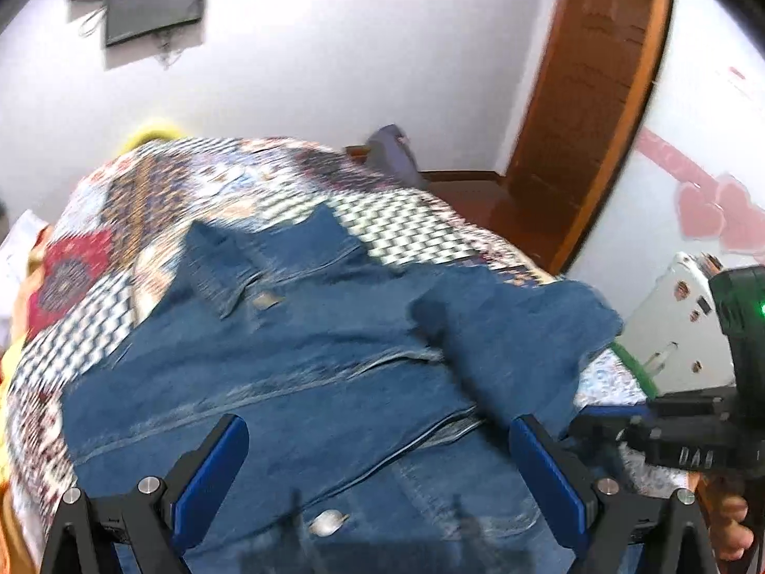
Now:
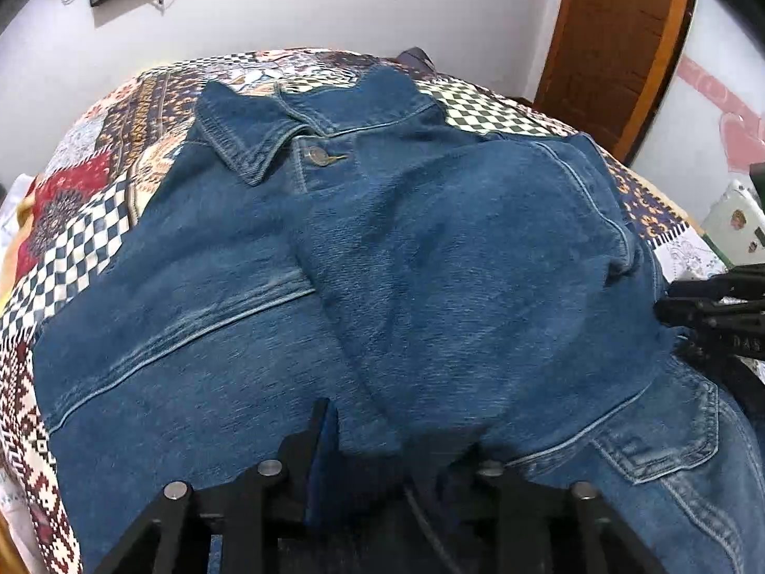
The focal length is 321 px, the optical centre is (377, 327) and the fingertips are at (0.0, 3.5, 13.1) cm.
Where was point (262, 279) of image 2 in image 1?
[228, 387]
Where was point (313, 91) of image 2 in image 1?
[273, 228]
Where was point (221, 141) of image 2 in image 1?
[203, 280]
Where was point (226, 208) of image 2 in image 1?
[206, 333]
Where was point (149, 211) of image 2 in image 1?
[151, 319]
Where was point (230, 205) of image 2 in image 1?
[209, 331]
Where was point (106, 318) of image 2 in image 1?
[125, 395]
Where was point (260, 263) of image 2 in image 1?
[227, 376]
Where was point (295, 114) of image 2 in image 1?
[255, 260]
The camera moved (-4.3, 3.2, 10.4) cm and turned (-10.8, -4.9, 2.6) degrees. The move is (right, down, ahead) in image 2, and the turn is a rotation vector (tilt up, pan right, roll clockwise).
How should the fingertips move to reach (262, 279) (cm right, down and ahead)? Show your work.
Match in image 1: (228, 387)
Lens distortion: too large to triangulate
Depth by eye ≈ 14.6 cm
Right of the camera ≈ -5.5 cm
Down from the camera ≈ -2.3 cm
From the fingertips = (right, down, depth) − fingertips = (-5.5, -2.3, 14.6) − (0.0, 3.5, 13.1) = (-5.5, -5.8, 1.5) cm
Would the fingertips close on that exact spot? no
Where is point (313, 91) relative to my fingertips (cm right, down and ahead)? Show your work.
Match in image 1: (273, 228)
Lens distortion: too large to triangulate
Depth by eye ≈ 20.9 cm
Right of the camera ≈ -5.3 cm
Down from the camera ≈ -19.6 cm
From the fingertips = (right, down, depth) − fingertips = (-5.3, -19.6, 20.9) − (0.0, 3.5, 13.1) = (-5.3, -23.1, 7.8) cm
Would the fingertips close on that exact spot? no
